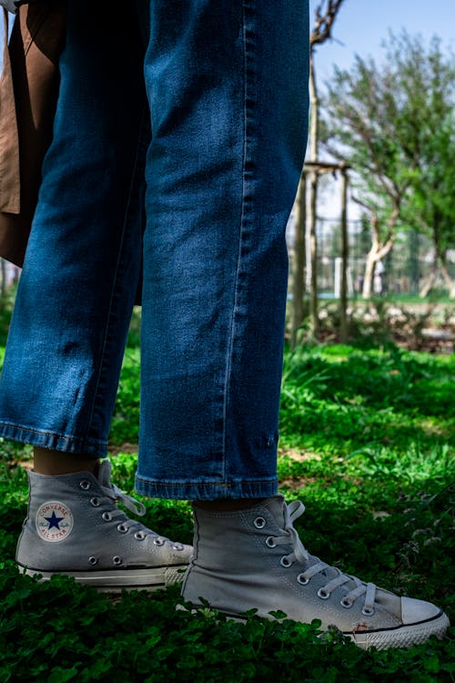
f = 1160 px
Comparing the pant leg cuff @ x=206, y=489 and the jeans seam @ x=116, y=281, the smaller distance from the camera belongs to the pant leg cuff.
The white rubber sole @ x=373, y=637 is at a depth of 118.7 centimetres.
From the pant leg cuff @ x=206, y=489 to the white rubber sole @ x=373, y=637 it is 23.2 centimetres.
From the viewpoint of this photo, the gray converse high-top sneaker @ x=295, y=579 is 121.0 centimetres away.
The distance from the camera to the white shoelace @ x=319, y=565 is 123.4 centimetres.
